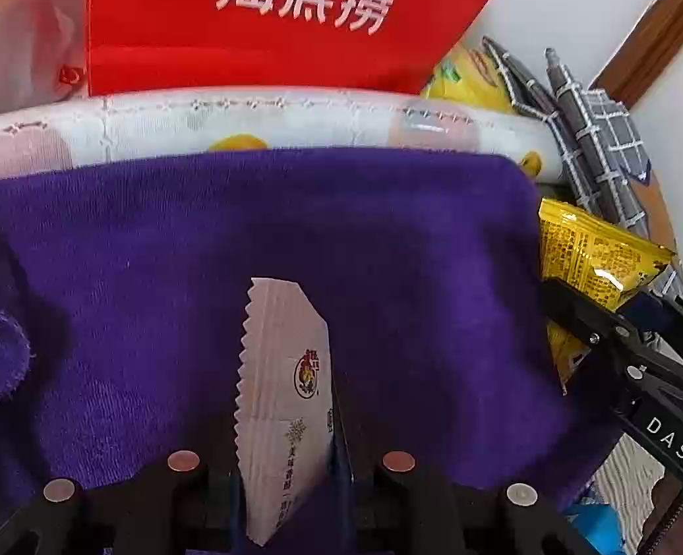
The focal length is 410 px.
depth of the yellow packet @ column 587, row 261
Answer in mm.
It's about 158 millimetres away.
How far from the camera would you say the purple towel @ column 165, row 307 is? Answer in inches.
Estimated at 6.2 inches.
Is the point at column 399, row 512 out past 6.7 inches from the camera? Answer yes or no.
No.
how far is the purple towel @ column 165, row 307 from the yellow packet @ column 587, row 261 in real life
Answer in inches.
About 7.3 inches apart.
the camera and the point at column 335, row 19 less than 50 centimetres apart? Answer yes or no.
Yes.
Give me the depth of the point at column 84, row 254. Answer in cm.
It's roughly 14.7 centimetres from the lens.
